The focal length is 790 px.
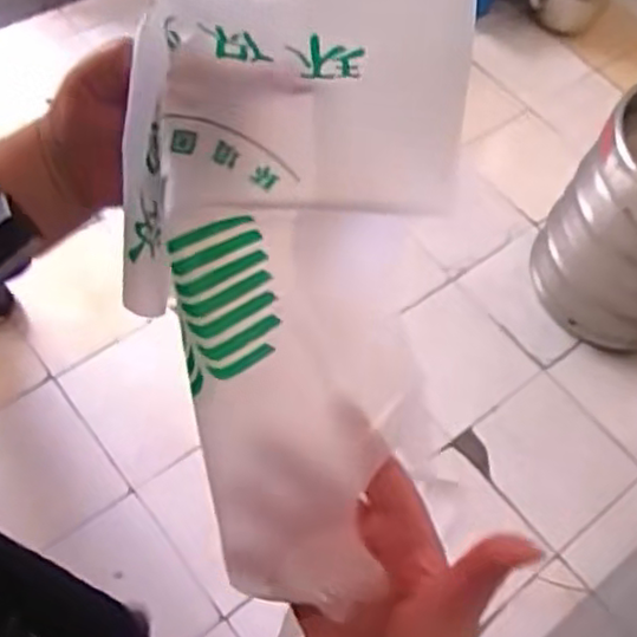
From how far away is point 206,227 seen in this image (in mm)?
364

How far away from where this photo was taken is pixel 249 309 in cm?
38.0

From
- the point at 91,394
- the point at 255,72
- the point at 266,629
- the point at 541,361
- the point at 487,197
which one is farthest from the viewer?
the point at 487,197

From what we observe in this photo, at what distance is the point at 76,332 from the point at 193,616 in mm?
688

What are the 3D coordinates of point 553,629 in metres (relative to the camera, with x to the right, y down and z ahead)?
(0.448, 0.594, 1.529)

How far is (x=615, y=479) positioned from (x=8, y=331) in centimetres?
141.0

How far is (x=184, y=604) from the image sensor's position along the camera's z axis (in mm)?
1540

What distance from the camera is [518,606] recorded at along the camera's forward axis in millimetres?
1596

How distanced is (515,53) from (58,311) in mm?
1759

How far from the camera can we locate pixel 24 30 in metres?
2.510

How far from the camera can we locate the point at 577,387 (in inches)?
75.95

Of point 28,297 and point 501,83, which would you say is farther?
point 501,83

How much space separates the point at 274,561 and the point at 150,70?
0.240 metres

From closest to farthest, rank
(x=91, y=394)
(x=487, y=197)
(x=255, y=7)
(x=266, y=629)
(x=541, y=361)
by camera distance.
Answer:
(x=255, y=7), (x=266, y=629), (x=91, y=394), (x=541, y=361), (x=487, y=197)

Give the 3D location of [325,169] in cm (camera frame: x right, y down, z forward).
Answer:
(0.3, -7.0, 37.6)

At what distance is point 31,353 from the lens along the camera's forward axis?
5.802 ft

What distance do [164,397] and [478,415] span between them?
0.746 metres

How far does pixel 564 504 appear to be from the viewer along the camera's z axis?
179.5 centimetres

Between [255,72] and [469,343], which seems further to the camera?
[469,343]

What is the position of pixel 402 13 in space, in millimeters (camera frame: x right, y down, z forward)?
(38, -138, 365)

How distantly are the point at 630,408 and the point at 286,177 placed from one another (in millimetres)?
1719

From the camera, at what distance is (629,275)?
5.709ft

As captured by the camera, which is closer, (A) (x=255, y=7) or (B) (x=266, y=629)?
(A) (x=255, y=7)
